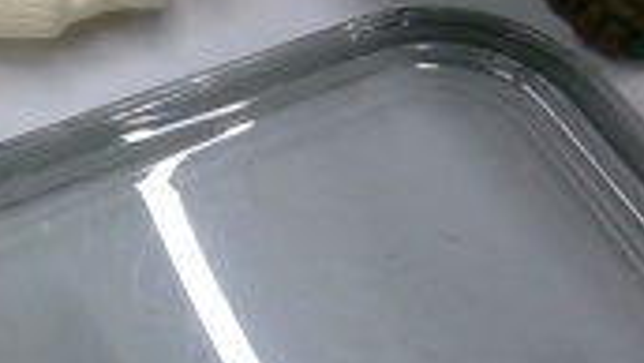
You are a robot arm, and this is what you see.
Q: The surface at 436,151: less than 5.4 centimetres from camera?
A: no
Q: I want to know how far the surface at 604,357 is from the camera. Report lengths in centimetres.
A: The surface at 604,357 sits about 11.3 centimetres away.
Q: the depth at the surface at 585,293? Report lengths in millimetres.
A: 119 millimetres or so.
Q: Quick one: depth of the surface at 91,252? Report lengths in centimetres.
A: Approximately 11.7 centimetres.
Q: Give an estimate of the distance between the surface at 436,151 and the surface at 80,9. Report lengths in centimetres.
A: Close to 6.4 centimetres.
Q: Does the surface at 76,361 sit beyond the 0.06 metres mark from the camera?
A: yes
